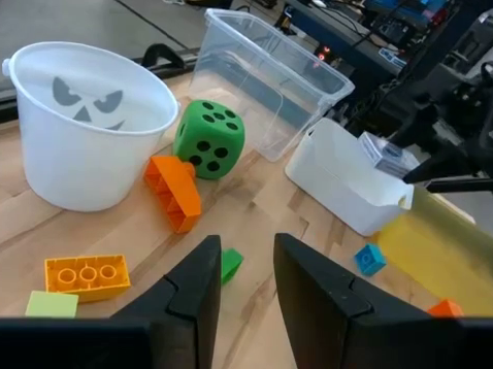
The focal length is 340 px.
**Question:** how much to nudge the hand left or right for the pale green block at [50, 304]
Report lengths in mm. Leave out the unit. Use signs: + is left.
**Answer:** 131

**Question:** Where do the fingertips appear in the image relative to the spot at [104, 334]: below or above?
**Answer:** above

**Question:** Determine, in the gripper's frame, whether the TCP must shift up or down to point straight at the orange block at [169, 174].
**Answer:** down

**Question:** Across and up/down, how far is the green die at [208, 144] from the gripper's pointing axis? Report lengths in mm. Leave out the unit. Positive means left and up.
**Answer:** 25, -39

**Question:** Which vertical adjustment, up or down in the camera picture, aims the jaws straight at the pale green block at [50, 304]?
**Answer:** down

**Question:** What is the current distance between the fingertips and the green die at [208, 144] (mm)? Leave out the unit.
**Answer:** 330

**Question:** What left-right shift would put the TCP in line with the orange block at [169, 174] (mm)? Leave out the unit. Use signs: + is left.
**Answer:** 69

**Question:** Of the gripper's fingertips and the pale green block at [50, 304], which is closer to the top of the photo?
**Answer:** the gripper's fingertips

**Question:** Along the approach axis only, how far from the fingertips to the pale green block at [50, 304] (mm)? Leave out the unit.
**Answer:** 97

